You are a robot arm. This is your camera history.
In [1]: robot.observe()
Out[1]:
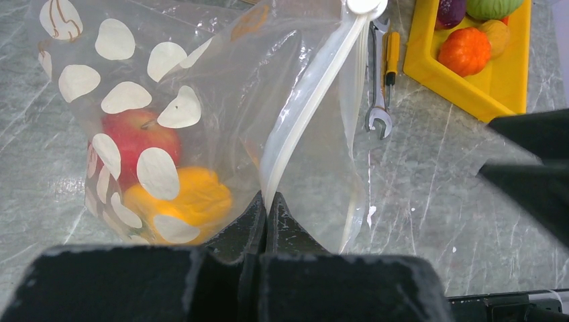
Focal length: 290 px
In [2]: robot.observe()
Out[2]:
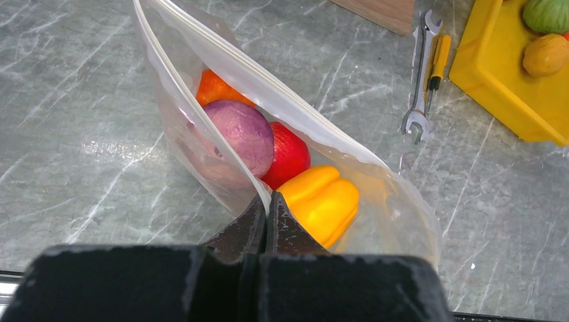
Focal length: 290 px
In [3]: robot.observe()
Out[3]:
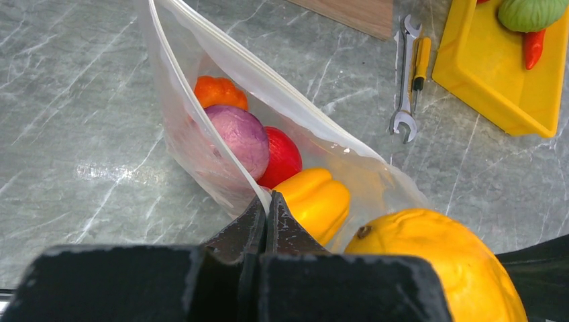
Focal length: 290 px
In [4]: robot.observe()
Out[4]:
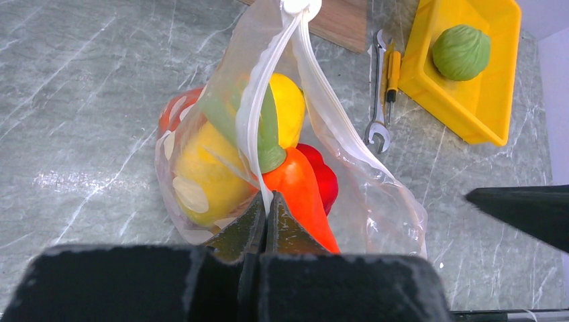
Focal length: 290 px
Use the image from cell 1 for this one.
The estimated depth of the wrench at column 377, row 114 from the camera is 45.1 centimeters.
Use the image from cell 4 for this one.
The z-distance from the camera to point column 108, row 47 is 31.4 centimeters.
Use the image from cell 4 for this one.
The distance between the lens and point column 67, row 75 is 29.3 centimeters.
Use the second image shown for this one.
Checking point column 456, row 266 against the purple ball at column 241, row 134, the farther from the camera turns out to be point column 456, row 266.
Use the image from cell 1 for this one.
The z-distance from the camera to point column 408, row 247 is 43.8 centimeters.
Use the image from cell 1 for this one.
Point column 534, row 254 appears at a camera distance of 55.2 centimeters.
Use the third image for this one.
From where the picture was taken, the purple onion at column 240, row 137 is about 22.2 centimeters away.
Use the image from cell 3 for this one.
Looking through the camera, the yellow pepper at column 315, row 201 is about 25.3 centimeters away.
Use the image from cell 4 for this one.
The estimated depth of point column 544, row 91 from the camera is 78.0 centimeters.
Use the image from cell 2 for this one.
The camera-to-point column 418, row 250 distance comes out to 42.0 centimeters.
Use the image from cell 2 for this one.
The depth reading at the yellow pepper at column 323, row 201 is 25.1 centimeters.
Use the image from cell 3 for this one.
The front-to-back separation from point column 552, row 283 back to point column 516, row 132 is 40.3 centimeters.
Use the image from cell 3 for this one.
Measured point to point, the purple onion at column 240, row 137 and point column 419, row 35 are 43.0 centimeters apart.
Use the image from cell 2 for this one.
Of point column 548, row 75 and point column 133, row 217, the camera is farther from point column 548, row 75.
